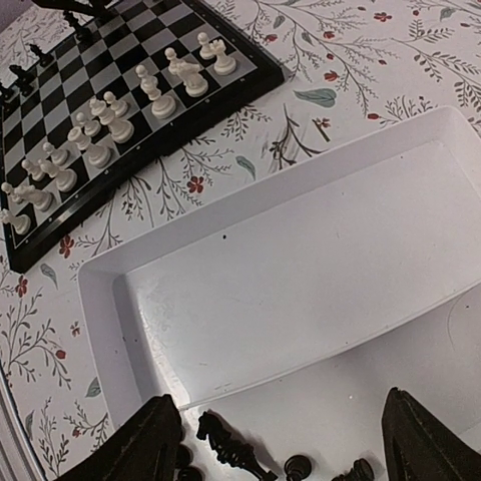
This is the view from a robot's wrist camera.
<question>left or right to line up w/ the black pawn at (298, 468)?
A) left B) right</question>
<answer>B) right</answer>
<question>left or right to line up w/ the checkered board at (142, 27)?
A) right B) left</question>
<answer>B) left</answer>
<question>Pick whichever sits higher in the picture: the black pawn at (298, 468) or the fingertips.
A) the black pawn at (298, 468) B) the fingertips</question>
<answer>B) the fingertips</answer>
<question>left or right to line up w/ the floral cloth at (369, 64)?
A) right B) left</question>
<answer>A) right</answer>
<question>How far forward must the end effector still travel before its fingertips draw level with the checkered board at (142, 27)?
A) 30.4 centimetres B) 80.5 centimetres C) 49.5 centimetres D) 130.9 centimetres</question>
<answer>A) 30.4 centimetres</answer>
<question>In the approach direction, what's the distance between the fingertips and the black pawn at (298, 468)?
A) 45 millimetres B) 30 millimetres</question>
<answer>B) 30 millimetres</answer>
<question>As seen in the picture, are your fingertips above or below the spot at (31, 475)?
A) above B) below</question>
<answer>A) above</answer>
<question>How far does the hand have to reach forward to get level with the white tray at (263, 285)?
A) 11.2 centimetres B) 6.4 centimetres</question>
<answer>A) 11.2 centimetres</answer>
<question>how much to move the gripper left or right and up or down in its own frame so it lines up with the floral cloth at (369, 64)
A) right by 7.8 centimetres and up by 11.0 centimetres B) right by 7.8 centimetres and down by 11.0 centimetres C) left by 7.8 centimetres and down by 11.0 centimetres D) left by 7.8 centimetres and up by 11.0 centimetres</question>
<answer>A) right by 7.8 centimetres and up by 11.0 centimetres</answer>
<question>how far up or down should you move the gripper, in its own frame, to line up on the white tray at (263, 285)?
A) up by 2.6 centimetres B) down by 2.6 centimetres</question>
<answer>B) down by 2.6 centimetres</answer>
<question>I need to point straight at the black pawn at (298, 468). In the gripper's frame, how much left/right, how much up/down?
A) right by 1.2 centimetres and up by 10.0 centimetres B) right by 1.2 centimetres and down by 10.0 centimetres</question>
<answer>B) right by 1.2 centimetres and down by 10.0 centimetres</answer>
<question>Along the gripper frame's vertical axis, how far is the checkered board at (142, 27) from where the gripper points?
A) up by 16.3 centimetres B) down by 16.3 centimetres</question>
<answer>A) up by 16.3 centimetres</answer>
